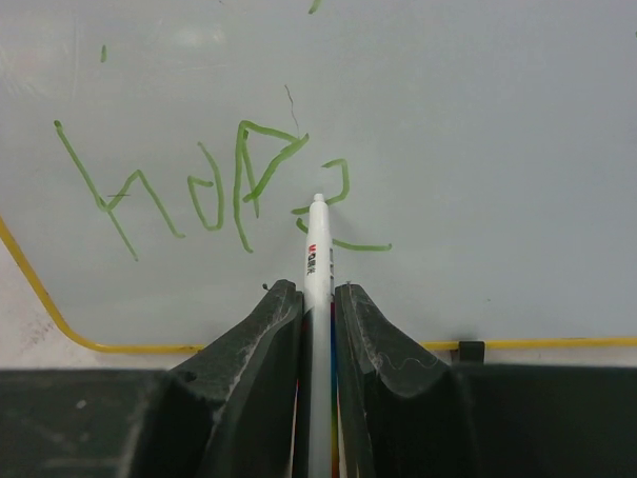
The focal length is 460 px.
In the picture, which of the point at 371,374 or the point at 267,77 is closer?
the point at 371,374

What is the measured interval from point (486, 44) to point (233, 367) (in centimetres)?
14.1

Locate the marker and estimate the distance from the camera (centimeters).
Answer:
[316,249], 16.5 centimeters

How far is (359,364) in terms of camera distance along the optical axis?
79 millimetres

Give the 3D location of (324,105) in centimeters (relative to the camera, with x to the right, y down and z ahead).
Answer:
(0.3, -5.1, 17.6)

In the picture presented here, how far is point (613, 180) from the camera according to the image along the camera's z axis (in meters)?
0.185

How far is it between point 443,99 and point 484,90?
1.5cm

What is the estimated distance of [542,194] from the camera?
7.52 inches

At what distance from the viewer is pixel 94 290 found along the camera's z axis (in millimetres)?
246

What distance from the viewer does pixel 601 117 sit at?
0.170 metres

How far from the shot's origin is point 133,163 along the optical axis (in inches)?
7.81

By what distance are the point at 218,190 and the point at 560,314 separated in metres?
0.180

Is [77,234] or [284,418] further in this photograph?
[77,234]

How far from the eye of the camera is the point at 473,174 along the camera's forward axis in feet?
0.617

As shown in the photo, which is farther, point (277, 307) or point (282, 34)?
point (282, 34)

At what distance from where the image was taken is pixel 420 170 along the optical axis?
7.45 inches

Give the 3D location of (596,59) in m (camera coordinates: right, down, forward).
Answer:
(0.098, -0.064, 0.158)

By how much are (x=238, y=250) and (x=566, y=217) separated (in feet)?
0.492
